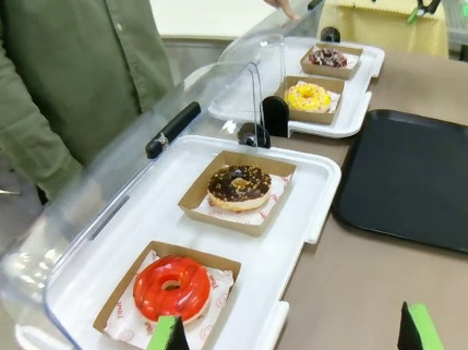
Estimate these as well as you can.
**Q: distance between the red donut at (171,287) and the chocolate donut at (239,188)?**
Around 19.0 cm.

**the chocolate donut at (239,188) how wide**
Around 9.1 cm across.

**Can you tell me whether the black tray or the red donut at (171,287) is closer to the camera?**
The red donut, it seems.

